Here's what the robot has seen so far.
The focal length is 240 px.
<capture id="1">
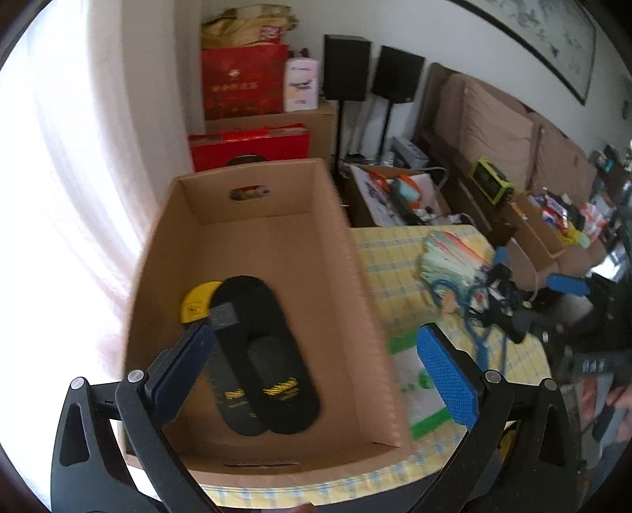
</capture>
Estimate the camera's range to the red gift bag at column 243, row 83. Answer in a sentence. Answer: The depth is 50.0cm.
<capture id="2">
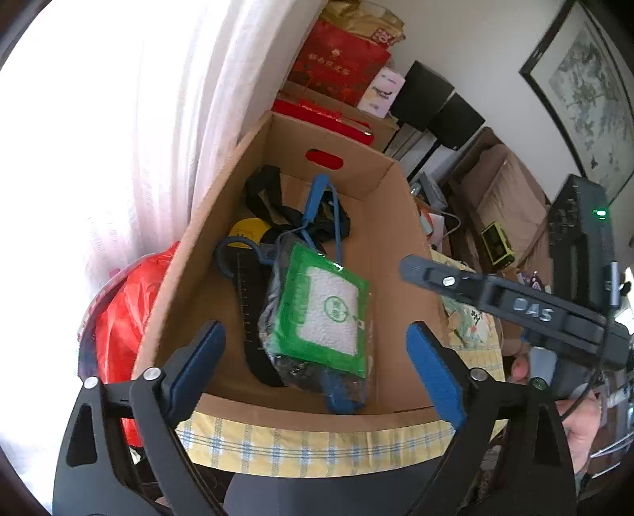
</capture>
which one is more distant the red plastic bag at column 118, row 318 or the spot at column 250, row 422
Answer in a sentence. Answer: The red plastic bag at column 118, row 318 is deeper.
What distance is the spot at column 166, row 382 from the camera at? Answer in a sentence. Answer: That's 6.3cm.
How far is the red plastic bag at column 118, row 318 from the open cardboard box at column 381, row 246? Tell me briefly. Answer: ~42.0cm
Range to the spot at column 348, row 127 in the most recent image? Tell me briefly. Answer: Close to 56.8cm.
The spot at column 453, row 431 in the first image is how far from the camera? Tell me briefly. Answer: Around 21.0cm.
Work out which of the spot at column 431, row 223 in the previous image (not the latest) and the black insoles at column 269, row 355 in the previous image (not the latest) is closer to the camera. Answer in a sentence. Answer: The black insoles at column 269, row 355 in the previous image (not the latest) is nearer the lens.
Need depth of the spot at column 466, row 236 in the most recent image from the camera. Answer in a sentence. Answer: That's 85.3cm.
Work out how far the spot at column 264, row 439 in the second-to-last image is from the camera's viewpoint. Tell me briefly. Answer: Depth: 20.9cm.
